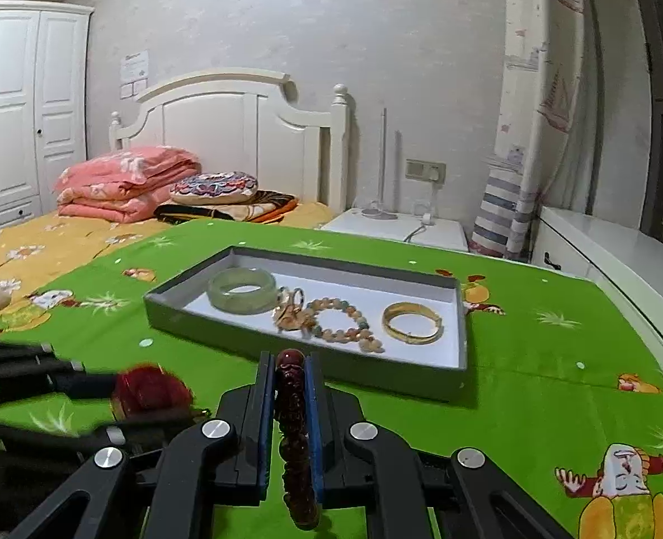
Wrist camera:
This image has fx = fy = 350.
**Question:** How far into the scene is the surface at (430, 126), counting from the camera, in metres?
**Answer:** Approximately 1.348 m

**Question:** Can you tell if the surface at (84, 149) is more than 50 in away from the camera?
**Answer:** Yes

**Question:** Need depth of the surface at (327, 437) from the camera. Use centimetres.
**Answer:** Approximately 7.2 cm

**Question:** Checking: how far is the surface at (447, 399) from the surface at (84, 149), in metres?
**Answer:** Approximately 2.739 m

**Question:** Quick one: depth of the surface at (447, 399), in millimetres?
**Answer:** Approximately 237 mm

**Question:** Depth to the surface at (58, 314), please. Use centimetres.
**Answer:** Approximately 30.7 cm

